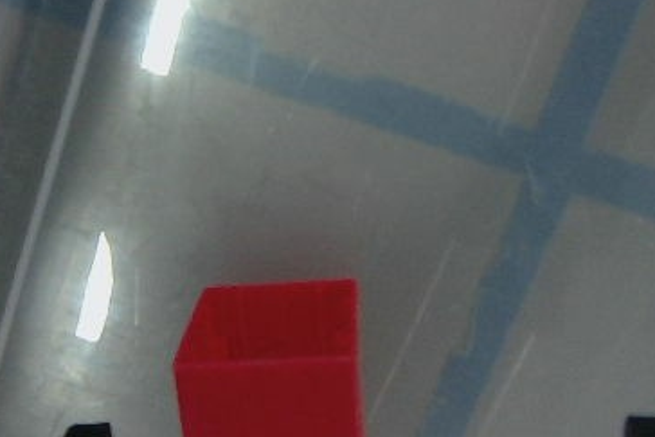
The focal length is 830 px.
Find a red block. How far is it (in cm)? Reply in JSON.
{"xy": [267, 376], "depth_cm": 13.6}
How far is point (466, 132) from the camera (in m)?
0.161
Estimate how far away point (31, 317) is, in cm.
17.7
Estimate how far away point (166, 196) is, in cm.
16.8
